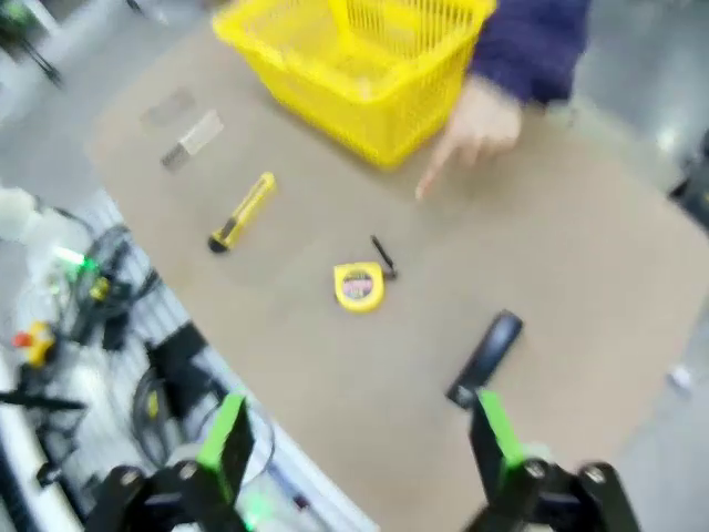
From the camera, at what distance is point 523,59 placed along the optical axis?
1.271 feet

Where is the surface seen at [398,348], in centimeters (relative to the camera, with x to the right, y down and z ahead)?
(5.3, 8.6, 47.0)

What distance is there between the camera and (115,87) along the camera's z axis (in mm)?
2357

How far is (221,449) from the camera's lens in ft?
0.332

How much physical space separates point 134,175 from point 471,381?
676 mm

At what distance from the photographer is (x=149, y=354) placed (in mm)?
655

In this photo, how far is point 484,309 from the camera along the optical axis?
18.34 inches

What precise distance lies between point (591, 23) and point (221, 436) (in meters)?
2.783

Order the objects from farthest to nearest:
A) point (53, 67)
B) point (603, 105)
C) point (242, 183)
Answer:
point (53, 67)
point (603, 105)
point (242, 183)

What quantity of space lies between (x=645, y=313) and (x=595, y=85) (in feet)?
5.945

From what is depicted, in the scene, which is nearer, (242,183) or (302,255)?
(302,255)

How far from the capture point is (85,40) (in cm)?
285.0

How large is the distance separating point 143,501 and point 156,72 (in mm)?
993

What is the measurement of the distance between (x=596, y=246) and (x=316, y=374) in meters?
0.400

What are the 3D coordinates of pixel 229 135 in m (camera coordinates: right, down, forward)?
(-0.217, -0.246, 0.649)

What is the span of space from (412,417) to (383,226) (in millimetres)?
247

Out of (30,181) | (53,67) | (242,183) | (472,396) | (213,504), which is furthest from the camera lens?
(53,67)

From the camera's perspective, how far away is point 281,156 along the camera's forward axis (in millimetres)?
606

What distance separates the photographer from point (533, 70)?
0.394m

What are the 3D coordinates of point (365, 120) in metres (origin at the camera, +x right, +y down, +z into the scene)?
(0.013, -0.186, 0.454)

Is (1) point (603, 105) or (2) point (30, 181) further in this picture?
(2) point (30, 181)

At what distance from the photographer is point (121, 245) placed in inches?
30.88

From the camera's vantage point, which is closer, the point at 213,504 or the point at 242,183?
the point at 213,504
